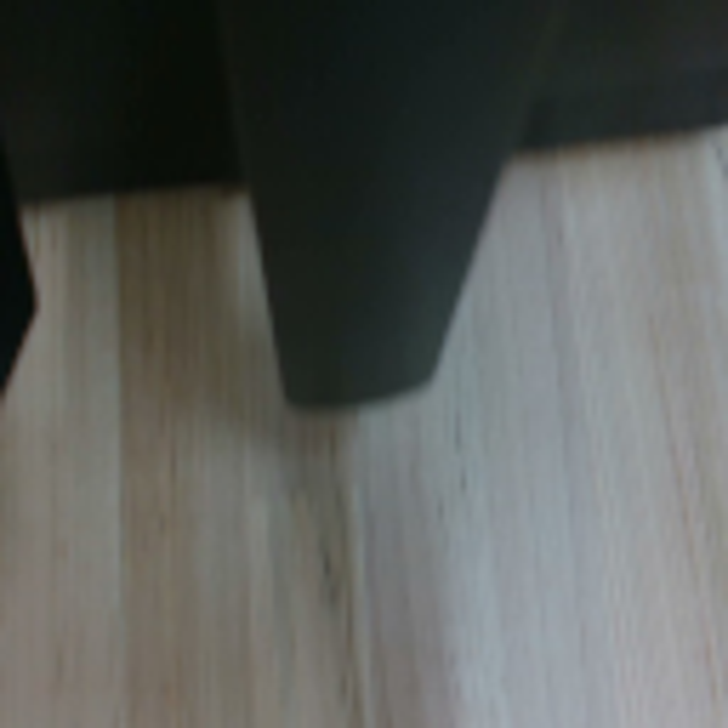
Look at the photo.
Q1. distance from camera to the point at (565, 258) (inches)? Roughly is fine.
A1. Approximately 9 inches.

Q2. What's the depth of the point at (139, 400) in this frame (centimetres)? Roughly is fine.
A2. Depth: 22 centimetres.

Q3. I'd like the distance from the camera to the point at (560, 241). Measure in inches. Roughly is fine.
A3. 9 inches.

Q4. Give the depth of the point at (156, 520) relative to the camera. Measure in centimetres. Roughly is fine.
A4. The camera is 21 centimetres from the point at (156, 520).

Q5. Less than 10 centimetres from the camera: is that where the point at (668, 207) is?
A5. no

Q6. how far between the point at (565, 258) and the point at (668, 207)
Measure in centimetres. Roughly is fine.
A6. I get 4 centimetres.

